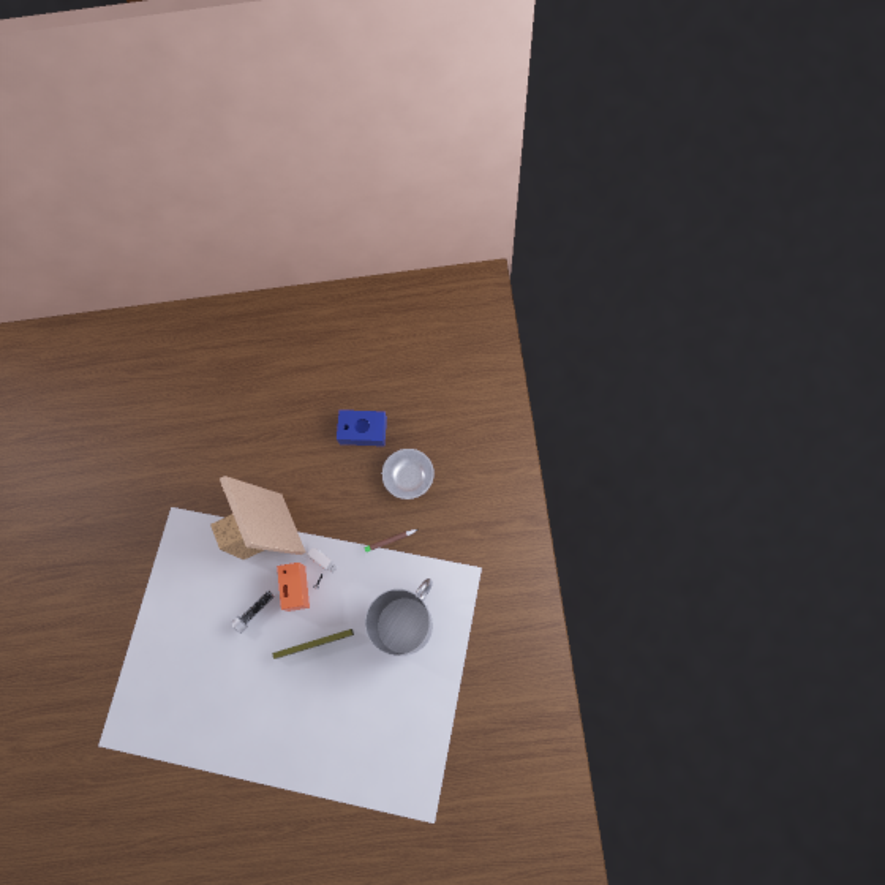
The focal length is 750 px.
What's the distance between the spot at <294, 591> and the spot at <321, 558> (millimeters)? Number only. 74
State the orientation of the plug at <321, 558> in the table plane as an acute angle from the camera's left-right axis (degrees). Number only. 37
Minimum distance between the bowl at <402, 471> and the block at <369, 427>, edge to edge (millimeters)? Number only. 27
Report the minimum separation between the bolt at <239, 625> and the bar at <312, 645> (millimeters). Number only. 58
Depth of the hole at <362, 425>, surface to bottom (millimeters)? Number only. 12
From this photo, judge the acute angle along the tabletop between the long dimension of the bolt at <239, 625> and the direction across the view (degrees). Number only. 45
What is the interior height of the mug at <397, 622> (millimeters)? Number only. 111
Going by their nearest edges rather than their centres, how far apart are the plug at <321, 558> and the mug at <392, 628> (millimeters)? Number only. 99
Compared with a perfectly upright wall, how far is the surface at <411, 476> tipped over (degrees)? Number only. 89
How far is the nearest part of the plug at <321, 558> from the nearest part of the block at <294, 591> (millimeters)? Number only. 14
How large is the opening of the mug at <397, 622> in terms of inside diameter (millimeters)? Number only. 90
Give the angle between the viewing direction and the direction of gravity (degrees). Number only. 17
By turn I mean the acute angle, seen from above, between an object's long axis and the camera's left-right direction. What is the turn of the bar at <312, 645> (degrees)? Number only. 17
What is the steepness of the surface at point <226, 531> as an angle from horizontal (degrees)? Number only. 0
